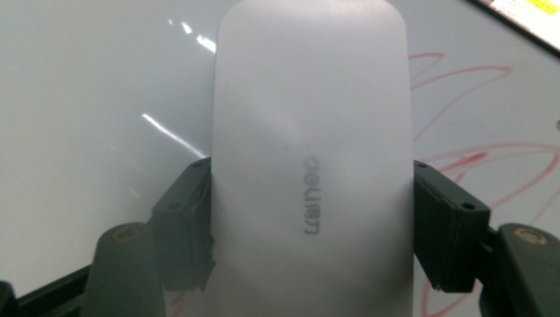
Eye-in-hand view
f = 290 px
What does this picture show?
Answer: A dark gripper holds a pale, rounded deli-branded eraser over a shiny white surface marked with red scribbles.
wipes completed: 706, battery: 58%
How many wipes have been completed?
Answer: 706 wipes have been completed.
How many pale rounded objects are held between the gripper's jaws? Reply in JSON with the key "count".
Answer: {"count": 1}
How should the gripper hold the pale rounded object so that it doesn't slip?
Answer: Firmly, by its two long sides.
what depth is the red scribbles near (x=474, y=159) at
I need it in metres. Round it. Leave out the unit.
Answer: 0.12
